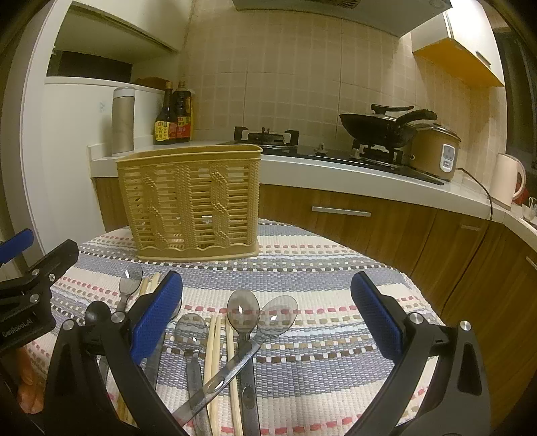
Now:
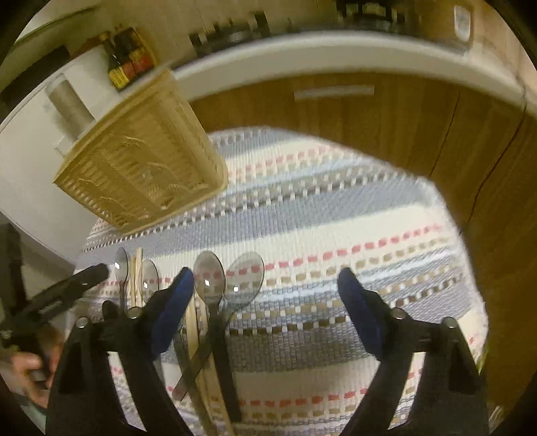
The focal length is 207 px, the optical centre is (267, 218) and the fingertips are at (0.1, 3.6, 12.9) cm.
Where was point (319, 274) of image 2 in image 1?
[337, 320]
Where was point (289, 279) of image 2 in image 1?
[314, 322]
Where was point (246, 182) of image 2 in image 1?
[275, 254]
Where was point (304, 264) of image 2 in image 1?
[325, 313]
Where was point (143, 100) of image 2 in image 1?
[247, 153]
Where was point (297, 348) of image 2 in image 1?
[324, 374]
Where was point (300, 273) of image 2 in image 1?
[322, 318]
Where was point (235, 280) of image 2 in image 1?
[265, 318]
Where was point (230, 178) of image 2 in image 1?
[260, 249]
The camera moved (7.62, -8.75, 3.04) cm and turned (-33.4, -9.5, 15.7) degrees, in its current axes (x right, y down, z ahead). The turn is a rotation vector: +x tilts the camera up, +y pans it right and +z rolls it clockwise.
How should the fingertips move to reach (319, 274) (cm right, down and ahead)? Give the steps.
Same point in image 1: (337, 320)
Lens distortion: too large to triangulate
Depth ≈ 17.2 cm
Right of the camera ≈ 4.6 cm
Down from the camera ≈ 4.9 cm
Offset = (right, down, depth) - fingertips = (4.6, 4.9, 17.2) - (0.1, 3.6, 12.9) = (4.5, 1.3, 4.3) cm
Between the fingers? no
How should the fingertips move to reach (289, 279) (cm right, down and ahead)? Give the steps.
Same point in image 1: (314, 322)
Lens distortion: too large to triangulate
Depth ≈ 17.8 cm
Right of the camera ≈ 2.0 cm
Down from the camera ≈ 5.4 cm
Offset = (right, down, depth) - fingertips = (2.0, 5.4, 17.8) - (0.1, 3.6, 12.9) = (1.9, 1.8, 4.9) cm
Between the fingers? no
